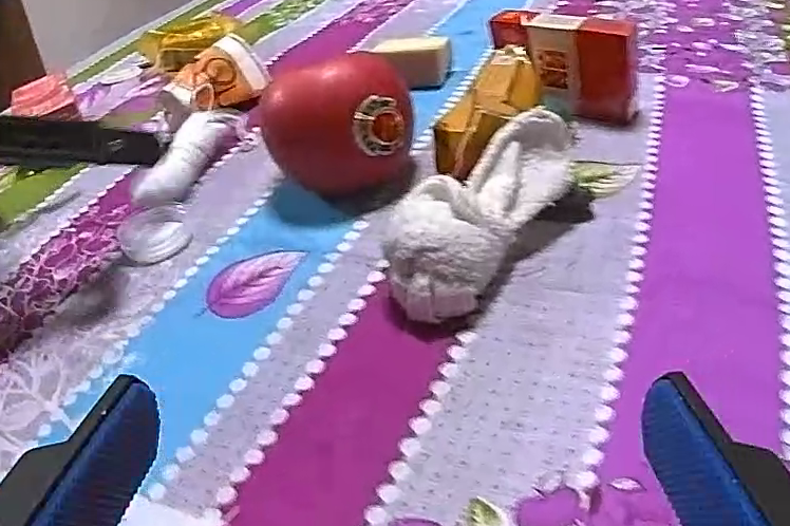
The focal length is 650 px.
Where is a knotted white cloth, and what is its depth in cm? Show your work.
Position in the image: (475, 219)
Opposite edges: (432, 176), (518, 243)
Apparent size = √((518 - 432)² + (243 - 176)²) = 109 px
True size ≈ 4.2 cm
Depth = focal length · true size / apparent size = 650 · 4.2 / 109 = 25.0 cm
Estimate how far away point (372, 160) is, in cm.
30.0
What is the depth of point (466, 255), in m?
0.225
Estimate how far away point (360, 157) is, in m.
0.297
